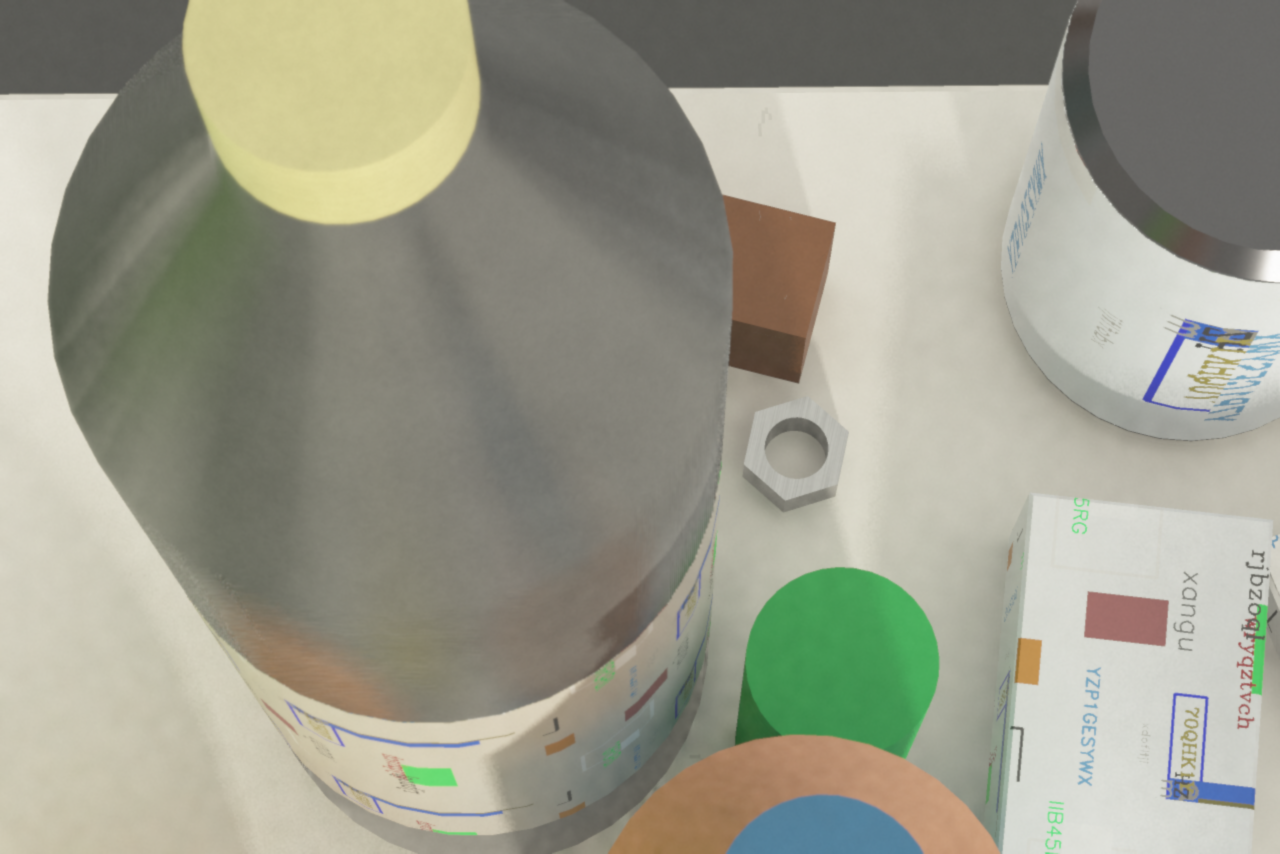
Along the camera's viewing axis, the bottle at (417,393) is 0.36m out.
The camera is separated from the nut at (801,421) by 0.63m.
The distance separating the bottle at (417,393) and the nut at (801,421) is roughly 0.27m.
